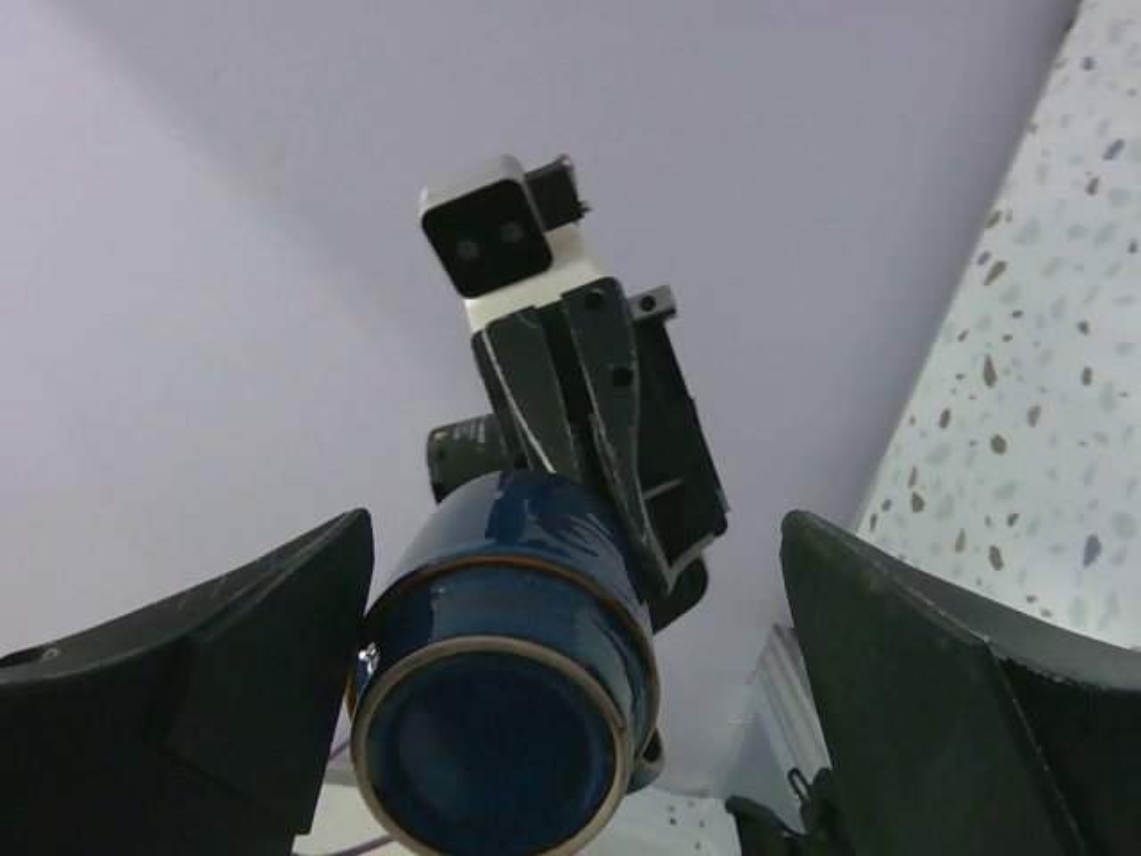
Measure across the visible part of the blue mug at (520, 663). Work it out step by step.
Real size ≈ 5.8 cm
Opposite edges: (355, 671), (653, 657)
Size in pixels = sqrt((653 - 355)^2 + (671 - 657)^2) = 298 px
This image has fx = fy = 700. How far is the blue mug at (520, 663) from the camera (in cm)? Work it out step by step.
Depth = focal length * real size / size in pixels = 700 * 5.8 / 298 = 13.6 cm
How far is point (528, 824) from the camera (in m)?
0.132
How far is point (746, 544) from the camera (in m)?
0.814
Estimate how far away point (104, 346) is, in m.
0.677
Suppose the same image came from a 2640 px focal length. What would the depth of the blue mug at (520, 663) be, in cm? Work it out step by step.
Depth = focal length * real size / size in pixels = 2640 * 5.8 / 298 = 51.4 cm
